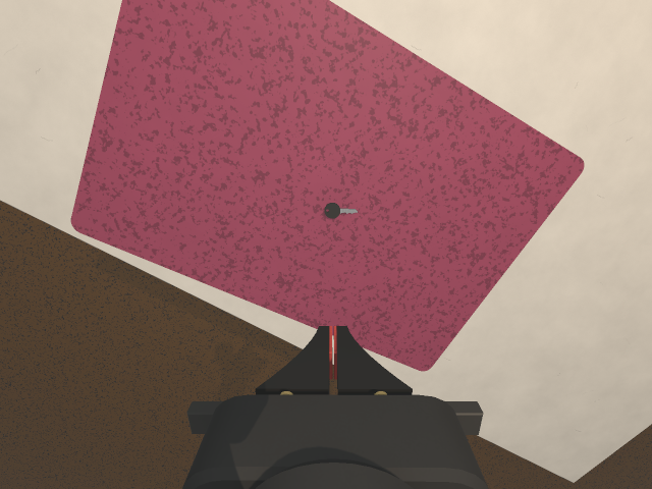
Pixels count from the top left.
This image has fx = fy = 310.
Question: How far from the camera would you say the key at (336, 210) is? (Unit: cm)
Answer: 39.7 cm

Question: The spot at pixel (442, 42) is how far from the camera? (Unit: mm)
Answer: 338 mm

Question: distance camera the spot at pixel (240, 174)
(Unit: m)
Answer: 0.381 m

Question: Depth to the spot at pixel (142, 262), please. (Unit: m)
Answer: 0.419 m

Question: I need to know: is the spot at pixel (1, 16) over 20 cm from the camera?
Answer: yes

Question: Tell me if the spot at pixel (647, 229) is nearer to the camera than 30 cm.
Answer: no

